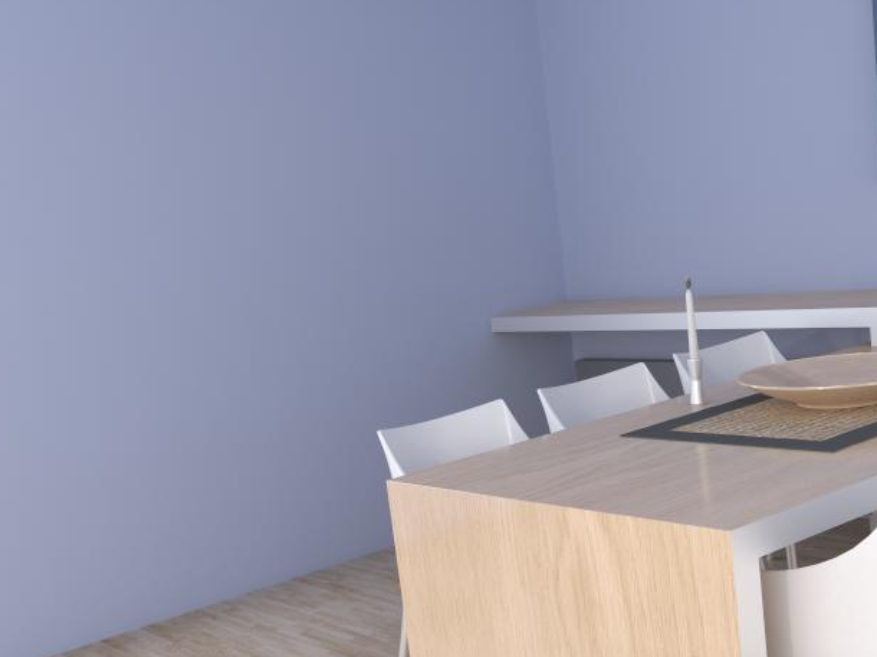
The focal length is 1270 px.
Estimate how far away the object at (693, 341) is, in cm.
343.5
